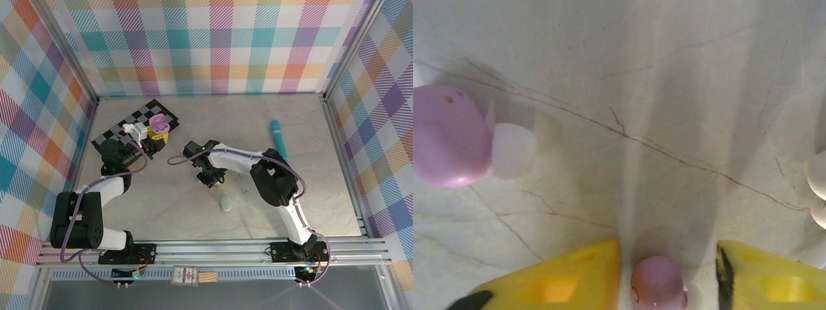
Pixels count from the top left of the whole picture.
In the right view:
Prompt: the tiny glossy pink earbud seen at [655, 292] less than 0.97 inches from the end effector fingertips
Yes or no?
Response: Yes.

